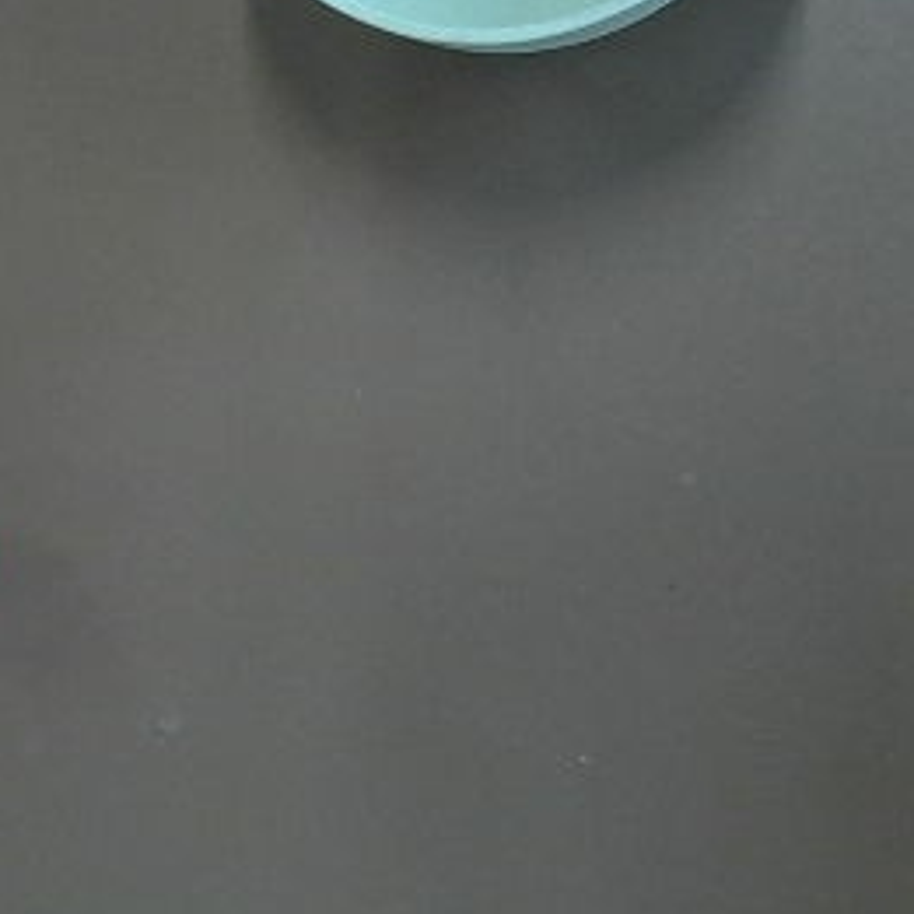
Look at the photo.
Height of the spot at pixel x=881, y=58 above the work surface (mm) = 0
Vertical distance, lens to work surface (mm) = 368
